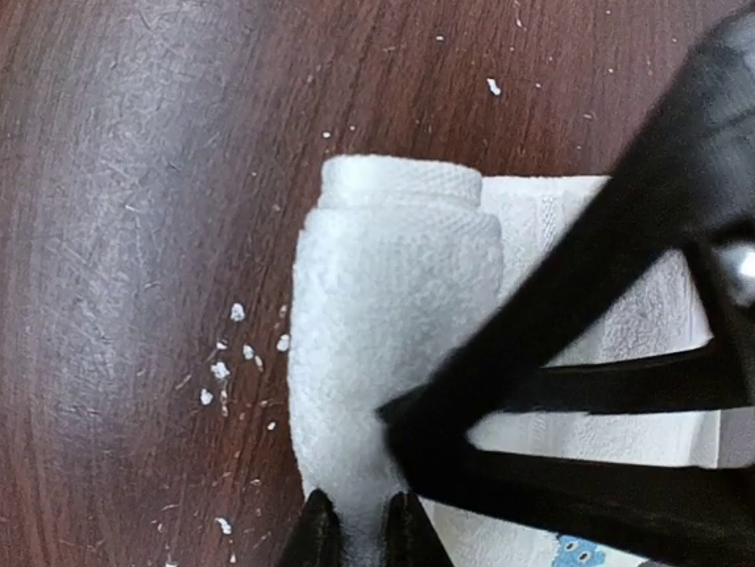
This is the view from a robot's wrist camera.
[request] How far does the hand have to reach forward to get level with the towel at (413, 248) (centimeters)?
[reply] Around 1.0 cm.
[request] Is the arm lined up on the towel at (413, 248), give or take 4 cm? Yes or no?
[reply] No.
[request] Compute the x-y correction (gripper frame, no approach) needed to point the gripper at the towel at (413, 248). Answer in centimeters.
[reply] Right: 0.8 cm; up: 5.9 cm.
